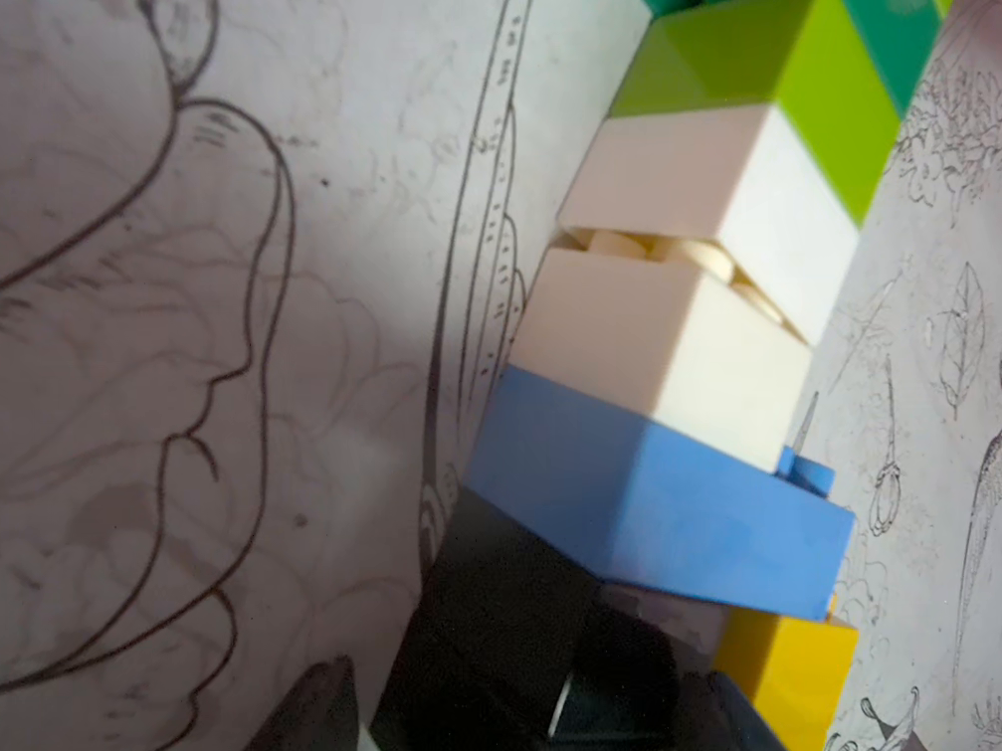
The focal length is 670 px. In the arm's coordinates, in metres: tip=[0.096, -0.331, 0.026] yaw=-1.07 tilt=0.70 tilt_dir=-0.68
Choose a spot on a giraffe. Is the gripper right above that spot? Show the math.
Giraffe: at (659, 507)
Where the gripper would land: (520, 706)
Error right in the image ≈ 0.014 m
Error up in the image ≈ 0.029 m
Image right, in the arm's axes = (cos(yaw), sin(yaw)) = (cos(-1.07), sin(-1.07)) = (0.480, -0.877)
Image up, in the arm's axes = (-sin(yaw), cos(yaw)) = (0.877, 0.480)
Move = error right * image right + error up * image up = 0.014 * (0.480, -0.877) + 0.029 * (0.877, 0.480) = (0.032, 0.002) m
Goal = tip + move = (0.096, -0.331) + (0.032, 0.002) = (0.128, -0.329) m
Distance to move = sqrt(0.032^2 + 0.002^2) = 0.032 m
Lined up (within 0.02 m)? 0.032 >= 0.02, so no
